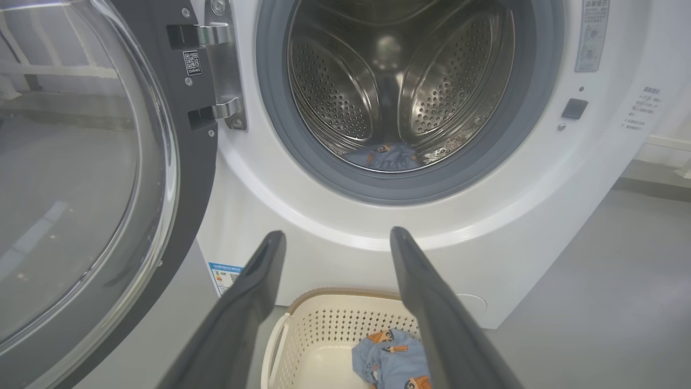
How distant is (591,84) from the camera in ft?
0.877

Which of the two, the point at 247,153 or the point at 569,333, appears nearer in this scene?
the point at 247,153

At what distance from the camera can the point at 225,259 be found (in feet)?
1.505

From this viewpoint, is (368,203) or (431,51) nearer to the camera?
(368,203)

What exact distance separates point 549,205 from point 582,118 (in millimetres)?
112

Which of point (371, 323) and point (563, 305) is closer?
point (371, 323)

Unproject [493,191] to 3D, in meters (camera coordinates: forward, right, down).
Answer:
(0.355, 0.206, -0.025)

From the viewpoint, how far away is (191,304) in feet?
1.817

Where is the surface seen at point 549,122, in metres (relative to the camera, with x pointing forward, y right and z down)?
(0.296, 0.241, -0.102)

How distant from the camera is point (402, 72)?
1.887ft

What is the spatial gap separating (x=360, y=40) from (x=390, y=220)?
1.327 ft

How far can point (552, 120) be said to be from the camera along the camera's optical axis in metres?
0.294

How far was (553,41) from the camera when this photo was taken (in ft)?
0.814

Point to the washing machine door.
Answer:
(81, 178)

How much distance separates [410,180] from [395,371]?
29.7cm

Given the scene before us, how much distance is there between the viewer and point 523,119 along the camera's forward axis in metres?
0.296

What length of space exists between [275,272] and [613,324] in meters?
0.866

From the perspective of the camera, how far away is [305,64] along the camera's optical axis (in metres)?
0.597
